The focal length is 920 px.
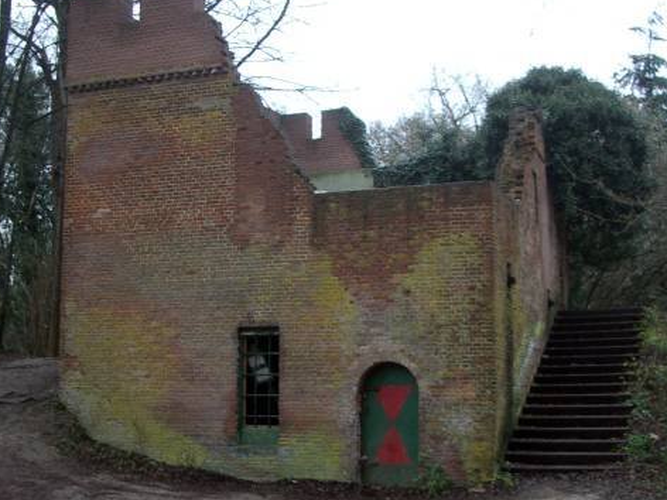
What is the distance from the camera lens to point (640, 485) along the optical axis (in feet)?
39.1

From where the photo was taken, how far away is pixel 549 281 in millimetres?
19750

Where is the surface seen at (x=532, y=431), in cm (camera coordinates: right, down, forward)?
(315, 288, 1450)

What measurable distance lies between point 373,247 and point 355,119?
6.77m

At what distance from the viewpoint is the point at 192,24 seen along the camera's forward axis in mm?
15188

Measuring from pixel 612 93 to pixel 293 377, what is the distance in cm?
1235

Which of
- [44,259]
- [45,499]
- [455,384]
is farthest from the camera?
[44,259]

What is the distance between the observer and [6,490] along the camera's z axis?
431 inches

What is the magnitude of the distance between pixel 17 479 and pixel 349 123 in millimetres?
10838

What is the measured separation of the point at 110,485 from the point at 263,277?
389cm

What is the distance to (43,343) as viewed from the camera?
23035mm

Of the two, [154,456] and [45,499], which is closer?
[45,499]

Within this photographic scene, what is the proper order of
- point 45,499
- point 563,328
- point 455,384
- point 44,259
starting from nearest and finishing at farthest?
point 45,499
point 455,384
point 563,328
point 44,259

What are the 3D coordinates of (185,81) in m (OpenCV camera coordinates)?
(-2.46, -2.81, 15.27)

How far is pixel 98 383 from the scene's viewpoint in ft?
50.4

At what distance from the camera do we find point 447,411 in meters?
13.3

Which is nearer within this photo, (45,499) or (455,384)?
(45,499)

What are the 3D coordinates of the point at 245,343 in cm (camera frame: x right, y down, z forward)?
(-141, 151, 1467)

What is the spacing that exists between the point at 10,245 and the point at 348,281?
1650 centimetres

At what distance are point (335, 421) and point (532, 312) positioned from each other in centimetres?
503

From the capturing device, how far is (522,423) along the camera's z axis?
14773 mm

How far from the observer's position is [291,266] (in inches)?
566
